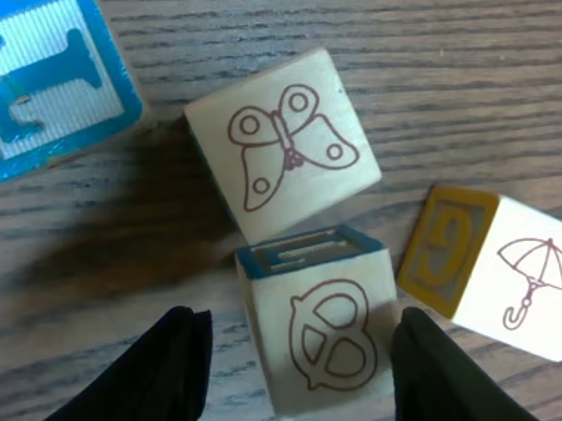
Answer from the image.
Does the circle @ <249, 124> lie within 9.5 centimetres of the gripper's fingertips in a direct line? (Y/N)
=> Y.
If the goal is to widen the gap to the butterfly @ <286, 136>, should the gripper travel up or down in the image?
=> down
Would a 2.5 centimetres forward shift leave the gripper's fingertips short of the butterfly @ <286, 136>? (Y/N)
=> N.
